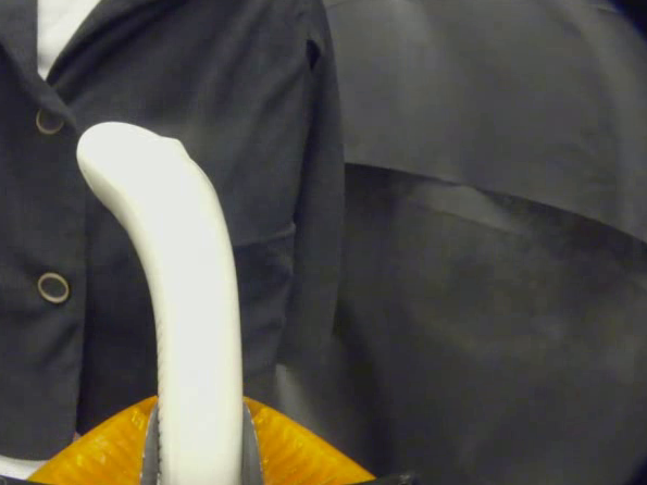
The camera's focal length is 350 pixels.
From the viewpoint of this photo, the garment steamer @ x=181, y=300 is 10.6 cm away.
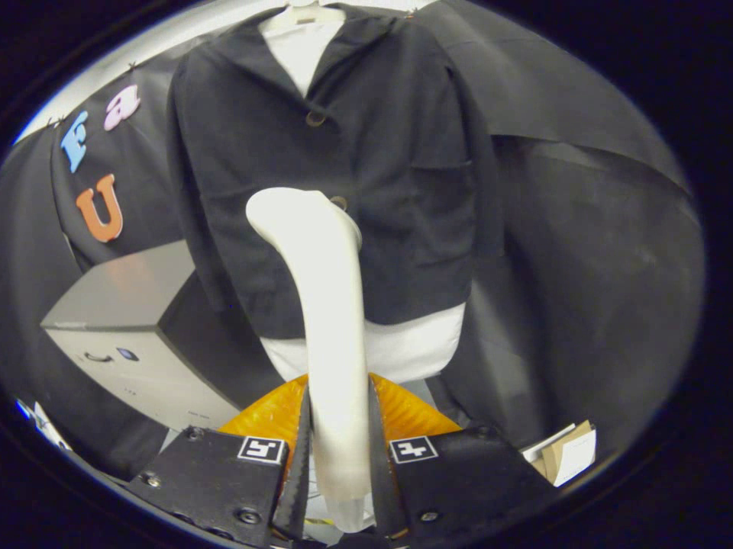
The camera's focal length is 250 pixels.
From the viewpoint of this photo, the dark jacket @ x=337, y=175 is 25.3 cm away.
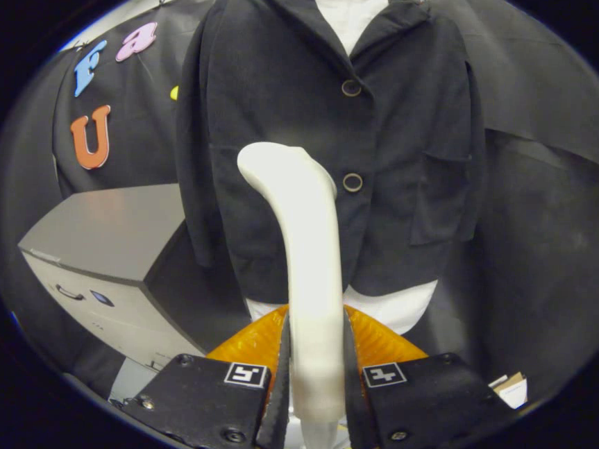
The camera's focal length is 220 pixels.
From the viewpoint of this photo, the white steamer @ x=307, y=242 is 12.1 cm away.
